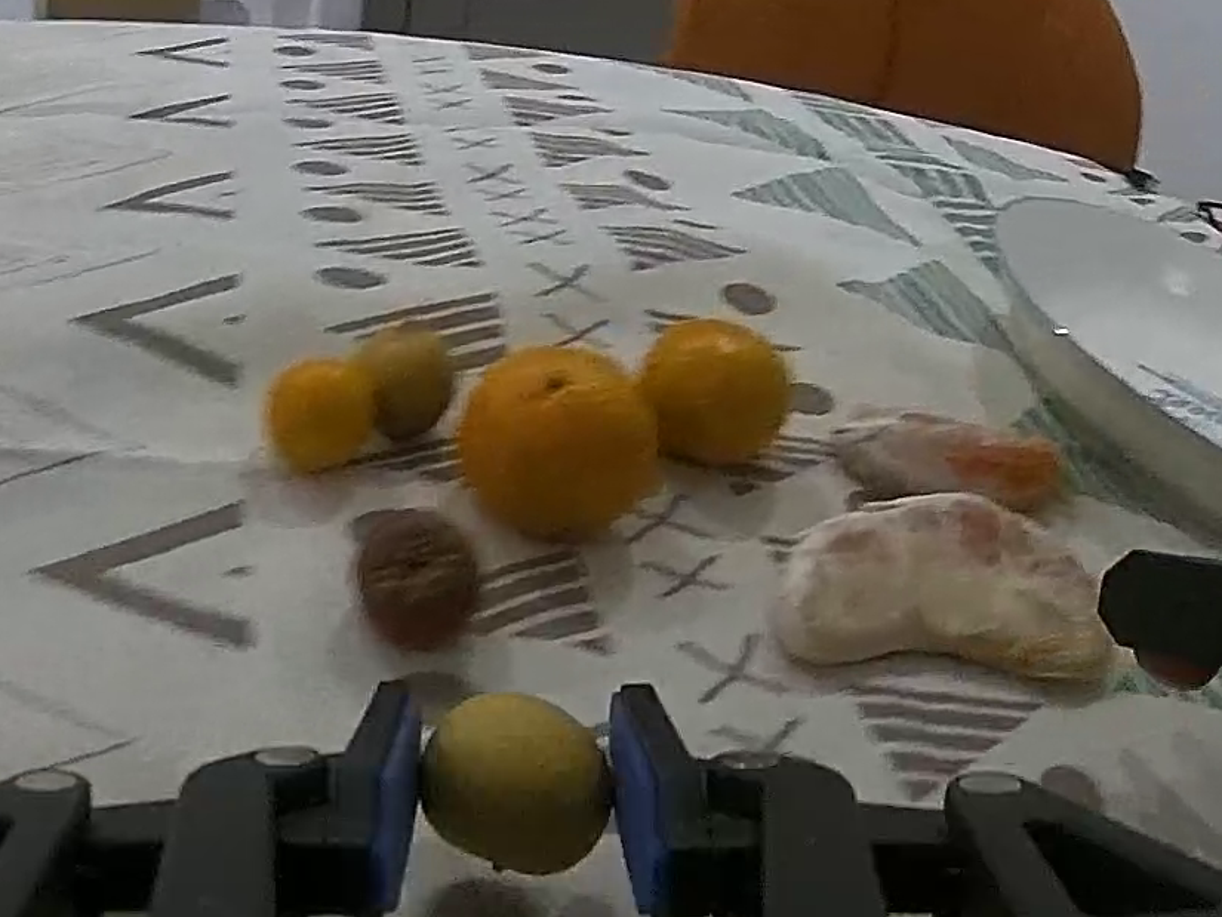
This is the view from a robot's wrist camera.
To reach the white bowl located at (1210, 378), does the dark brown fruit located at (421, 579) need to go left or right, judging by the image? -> right
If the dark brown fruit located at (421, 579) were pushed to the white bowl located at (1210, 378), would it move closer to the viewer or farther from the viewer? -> farther
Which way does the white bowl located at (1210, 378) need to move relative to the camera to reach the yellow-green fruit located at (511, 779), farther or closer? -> closer
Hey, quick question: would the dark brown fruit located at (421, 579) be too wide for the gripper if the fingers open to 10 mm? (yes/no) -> yes
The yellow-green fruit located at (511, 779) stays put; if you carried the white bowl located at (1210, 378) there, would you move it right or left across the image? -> left
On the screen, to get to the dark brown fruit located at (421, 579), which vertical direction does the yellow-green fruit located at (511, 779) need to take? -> up
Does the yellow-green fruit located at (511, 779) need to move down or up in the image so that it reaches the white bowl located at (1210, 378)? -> up
